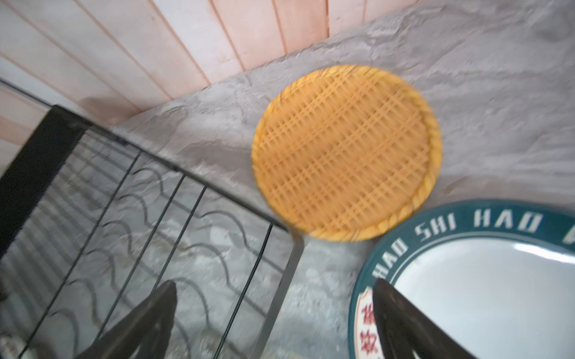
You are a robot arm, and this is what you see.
Input: From where this photo was taken, how far away is pixel (403, 331)? Roughly is fine. Tell me briefly.
Output: About 7 centimeters from the camera.
Input: Between pixel (455, 233) and pixel (34, 72), how far is it? Roughly is fine. Tell me briefly.
Output: roughly 54 centimeters
Input: Give the 3D distance separating pixel (121, 73) and pixel (403, 331). Roughly is fine. Tell me briefly.
Output: Roughly 41 centimeters.
Input: How far away from the viewer does pixel (455, 233) sit? Roughly is fine. Answer in a sentence.
Output: It's roughly 16 centimeters from the lens.
Input: Which is the more faraway one, pixel (121, 73) or pixel (390, 239)? Answer in a sentence.
Output: Pixel (121, 73) is further.
